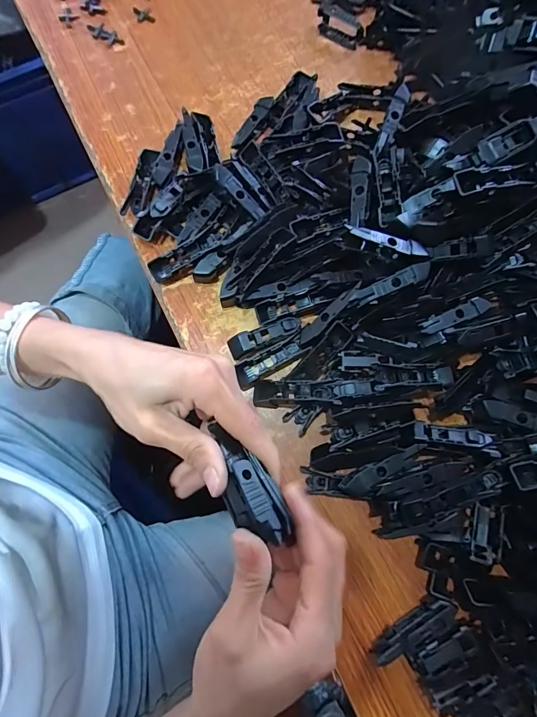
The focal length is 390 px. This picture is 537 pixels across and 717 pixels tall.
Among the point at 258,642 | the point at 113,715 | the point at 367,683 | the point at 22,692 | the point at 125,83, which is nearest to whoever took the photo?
the point at 258,642

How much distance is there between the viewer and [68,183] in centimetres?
97.9

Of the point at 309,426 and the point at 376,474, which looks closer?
the point at 376,474

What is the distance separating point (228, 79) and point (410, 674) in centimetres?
53.2

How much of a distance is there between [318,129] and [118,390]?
0.920 feet

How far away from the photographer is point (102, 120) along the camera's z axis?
37.1cm

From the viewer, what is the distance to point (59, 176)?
3.129ft

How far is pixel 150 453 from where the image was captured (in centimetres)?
69.3

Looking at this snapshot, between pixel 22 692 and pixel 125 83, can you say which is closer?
pixel 22 692

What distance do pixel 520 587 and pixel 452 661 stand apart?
0.220 ft

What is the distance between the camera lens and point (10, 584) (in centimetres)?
26.1

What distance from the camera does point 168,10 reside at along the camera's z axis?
404 mm

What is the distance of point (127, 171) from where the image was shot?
36.0 centimetres

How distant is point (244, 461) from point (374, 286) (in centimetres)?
16.4

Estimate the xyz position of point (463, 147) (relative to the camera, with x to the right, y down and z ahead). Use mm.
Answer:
(150, -161, 299)

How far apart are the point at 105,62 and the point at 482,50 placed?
35.0cm

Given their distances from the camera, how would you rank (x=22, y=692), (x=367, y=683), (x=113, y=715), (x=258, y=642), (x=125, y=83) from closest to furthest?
(x=258, y=642) < (x=22, y=692) < (x=367, y=683) < (x=113, y=715) < (x=125, y=83)

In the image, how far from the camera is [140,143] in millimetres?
366

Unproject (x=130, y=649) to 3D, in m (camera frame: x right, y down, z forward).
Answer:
(-0.124, 0.261, 0.351)

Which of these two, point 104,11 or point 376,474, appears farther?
point 104,11

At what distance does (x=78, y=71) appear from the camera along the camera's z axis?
1.251ft

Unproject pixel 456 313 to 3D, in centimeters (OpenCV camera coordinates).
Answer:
(14.7, -3.5, 30.5)

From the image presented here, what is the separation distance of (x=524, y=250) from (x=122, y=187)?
35.3 cm
